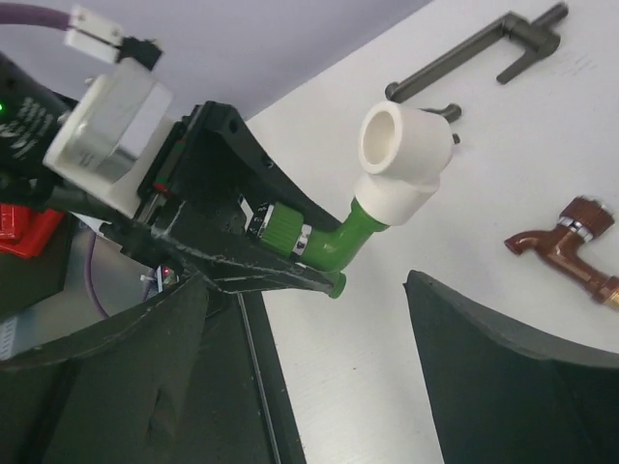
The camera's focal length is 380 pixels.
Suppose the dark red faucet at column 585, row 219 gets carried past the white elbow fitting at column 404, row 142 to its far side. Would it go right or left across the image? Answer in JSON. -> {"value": "left"}
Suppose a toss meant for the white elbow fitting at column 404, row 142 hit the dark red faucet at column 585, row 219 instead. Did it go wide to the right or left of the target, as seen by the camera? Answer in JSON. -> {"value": "right"}
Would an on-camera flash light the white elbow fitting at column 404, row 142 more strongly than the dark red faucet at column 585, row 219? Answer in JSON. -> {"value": "yes"}
